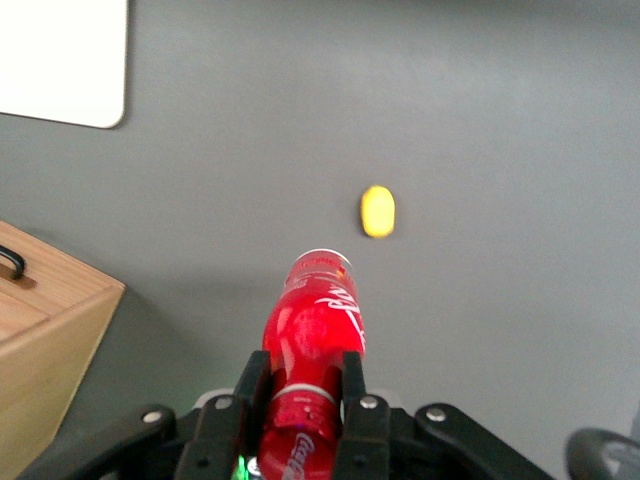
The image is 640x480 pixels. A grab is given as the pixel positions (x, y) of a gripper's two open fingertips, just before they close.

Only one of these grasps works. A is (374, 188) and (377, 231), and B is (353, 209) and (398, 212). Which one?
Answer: B

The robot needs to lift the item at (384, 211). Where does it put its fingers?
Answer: [[354, 211], [397, 209]]

